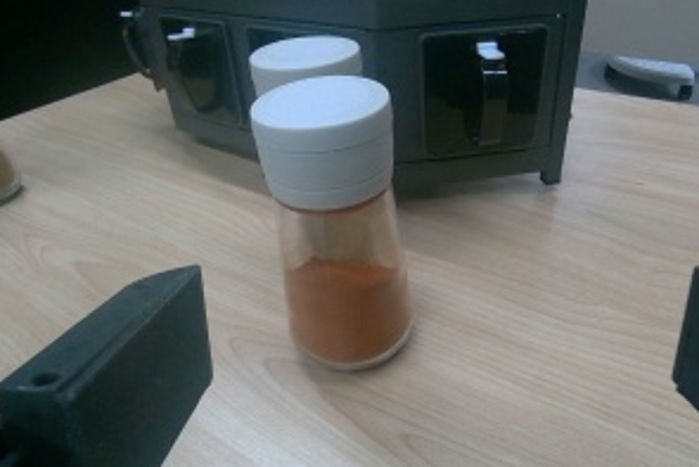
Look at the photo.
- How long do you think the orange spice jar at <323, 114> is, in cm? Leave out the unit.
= 15.1
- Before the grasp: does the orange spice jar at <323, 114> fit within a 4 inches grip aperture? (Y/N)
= Y
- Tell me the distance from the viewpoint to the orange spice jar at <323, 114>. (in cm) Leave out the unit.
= 21.5
